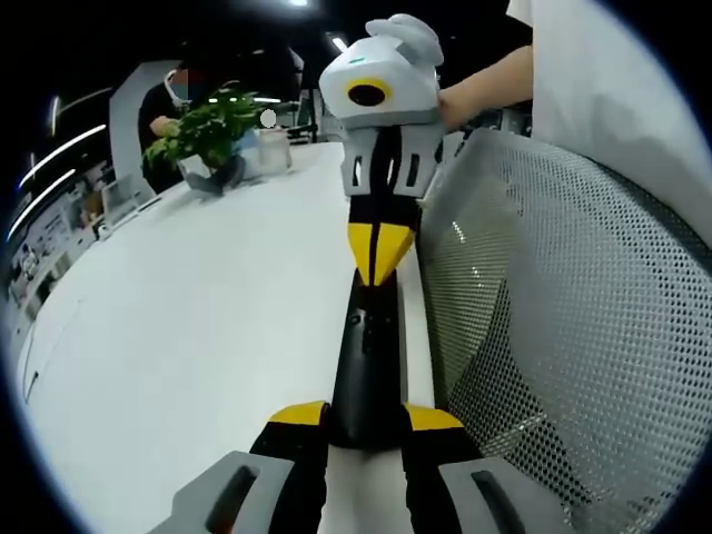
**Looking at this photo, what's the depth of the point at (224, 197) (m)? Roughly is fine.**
Estimated at 0.46 m.

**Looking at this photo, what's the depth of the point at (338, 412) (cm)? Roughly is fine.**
Estimated at 10 cm.

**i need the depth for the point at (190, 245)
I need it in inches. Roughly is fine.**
Approximately 11 in.

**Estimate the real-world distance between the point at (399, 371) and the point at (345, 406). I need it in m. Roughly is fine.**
Straight line: 0.05 m.

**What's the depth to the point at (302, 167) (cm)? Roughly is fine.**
Around 64 cm.

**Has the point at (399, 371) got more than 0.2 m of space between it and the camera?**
No.

